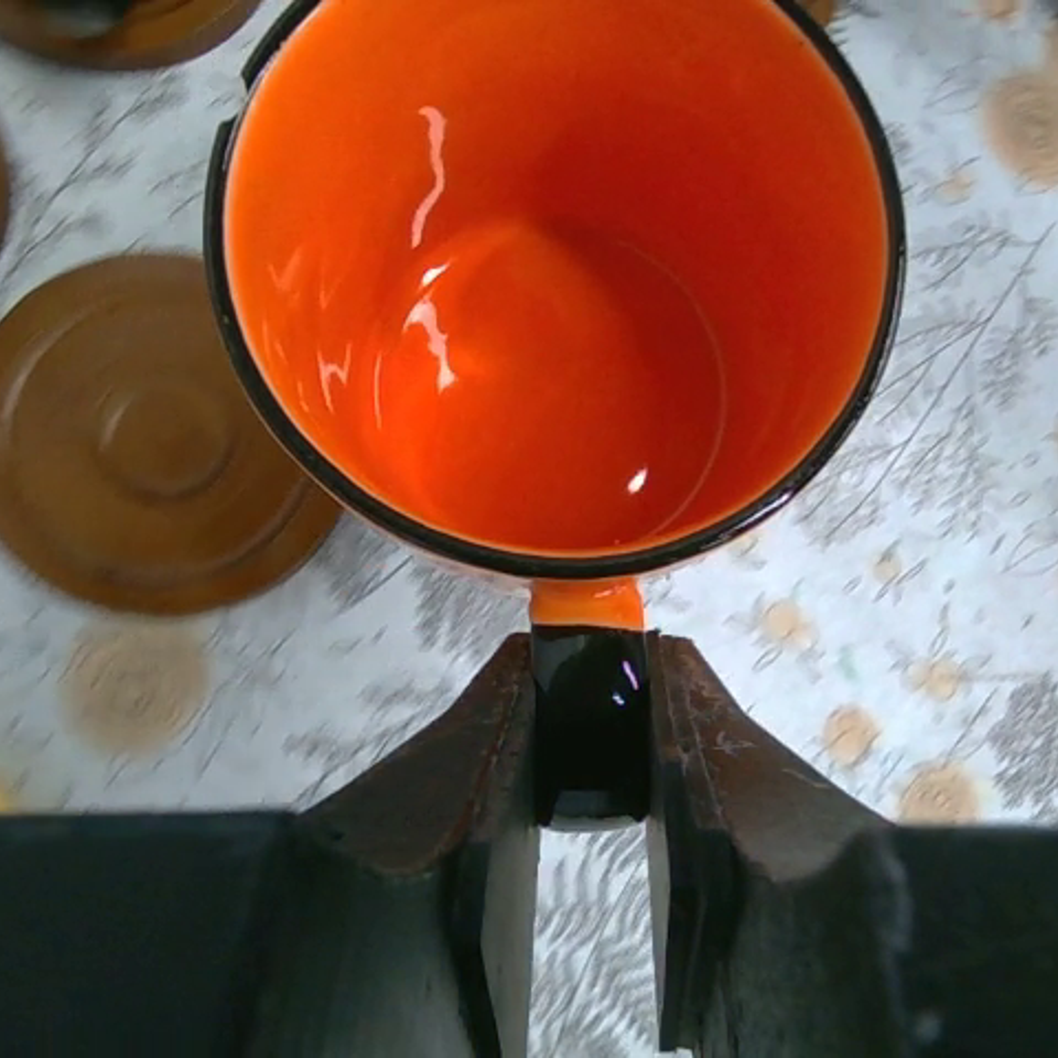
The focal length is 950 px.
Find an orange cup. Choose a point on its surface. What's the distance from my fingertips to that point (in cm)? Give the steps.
Where the fingertips would meet: pixel (607, 658), depth ≈ 14.9 cm
Orange cup: pixel (556, 203), depth ≈ 16.4 cm
Forward = object depth − fingertip depth = 16.4 − 14.9 = 1.5 cm
Right of the fingertips ≈ -0.9 cm
Down from the fingertips ≈ -7.7 cm
Total distance = √(forward² + right² + down²) = √(1.5² + (-0.9)² + (-7.7)²) = 7.9 cm
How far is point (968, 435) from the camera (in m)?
0.33
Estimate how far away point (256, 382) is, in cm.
10.9
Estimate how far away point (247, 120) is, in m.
0.11
